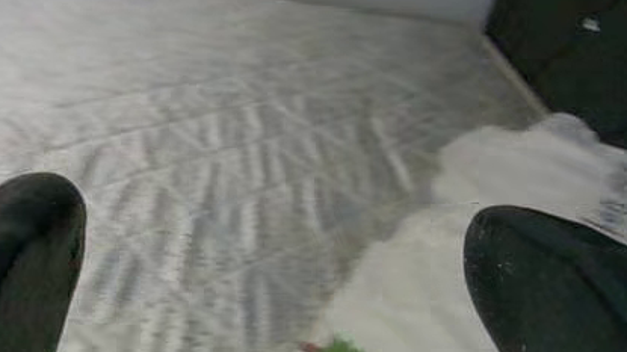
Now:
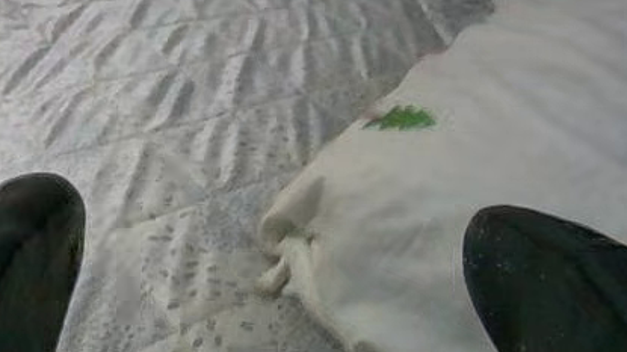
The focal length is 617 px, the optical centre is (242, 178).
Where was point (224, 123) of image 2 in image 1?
[170, 311]
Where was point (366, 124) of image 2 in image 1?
out of view
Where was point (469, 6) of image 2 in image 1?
[423, 126]
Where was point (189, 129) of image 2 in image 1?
[133, 323]
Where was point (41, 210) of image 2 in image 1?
on the gripper
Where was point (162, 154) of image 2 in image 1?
out of view
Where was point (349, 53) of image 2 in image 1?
[302, 202]
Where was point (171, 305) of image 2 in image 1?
out of view
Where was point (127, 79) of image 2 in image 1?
hidden
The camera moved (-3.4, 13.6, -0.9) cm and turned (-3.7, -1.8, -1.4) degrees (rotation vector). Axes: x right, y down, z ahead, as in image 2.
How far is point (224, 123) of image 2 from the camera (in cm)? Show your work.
In image 1: (170, 311)
Lens distortion: small
With the camera's turn undone = (170, 311) rotated by (3.7, 1.8, 1.4) degrees = (188, 268)
Shift in y = 268 − 123 = 145 px
Pixels from centre = 268 − 178 = 90 px
Depth = (focal length × move down − pixels from centre × move ahead) ÷ shift = (617 × 13.6 − 90 × (-0.9)) ÷ 145 = (8391.2 − (-81)) ÷ 145 = 8472.2 ÷ 145 = 58.4 cm
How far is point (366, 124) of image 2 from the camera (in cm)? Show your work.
In image 1: out of view, so can't triangulate
Depth ≈ 42.7 cm
